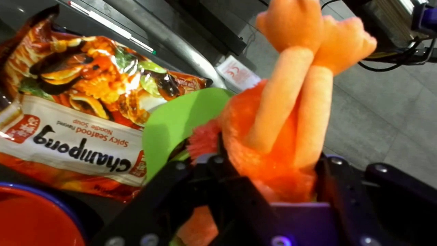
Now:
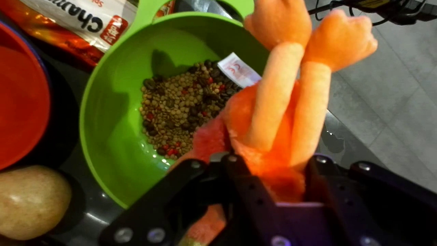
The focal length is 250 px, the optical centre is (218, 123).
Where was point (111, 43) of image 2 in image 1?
[140, 176]
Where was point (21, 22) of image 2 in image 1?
[49, 181]
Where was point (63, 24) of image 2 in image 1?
[91, 173]
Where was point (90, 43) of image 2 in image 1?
[119, 182]
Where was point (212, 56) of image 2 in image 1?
hidden
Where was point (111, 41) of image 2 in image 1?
[139, 174]
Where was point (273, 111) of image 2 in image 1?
moved
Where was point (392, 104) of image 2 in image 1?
[400, 108]
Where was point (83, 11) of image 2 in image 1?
[110, 158]
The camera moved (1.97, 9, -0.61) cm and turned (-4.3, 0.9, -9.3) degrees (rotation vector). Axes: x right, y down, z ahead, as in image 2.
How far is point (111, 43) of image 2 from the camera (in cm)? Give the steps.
Same point in image 1: (140, 176)
Lens distortion: small
Without the rotation = (140, 176) rotated by (4.3, -0.9, 9.3) degrees = (131, 144)
Parallax in y = 144 − 43 = 101 px
Pixels from centre = 144 − 123 = 21 px
Depth = (focal length × move down − pixels from centre × move ahead) / parallax = (250 × 9 − 21 × (-0.61)) / 101 = (2250 − (-12.81)) / 101 = 2262.81 / 101 = 22.4 cm
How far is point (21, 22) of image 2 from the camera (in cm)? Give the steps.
Same point in image 1: (49, 181)
Lens distortion: small
Without the rotation = (49, 181) rotated by (4.3, -0.9, 9.3) degrees = (39, 134)
Parallax in y = 134 − 22 = 112 px
Pixels from centre = 134 − 123 = 11 px
Depth = (focal length × move down − pixels from centre × move ahead) / parallax = (250 × 9 − 11 × (-0.61)) / 112 = (2250 − (-6.71)) / 112 = 2256.71 / 112 = 20.1 cm
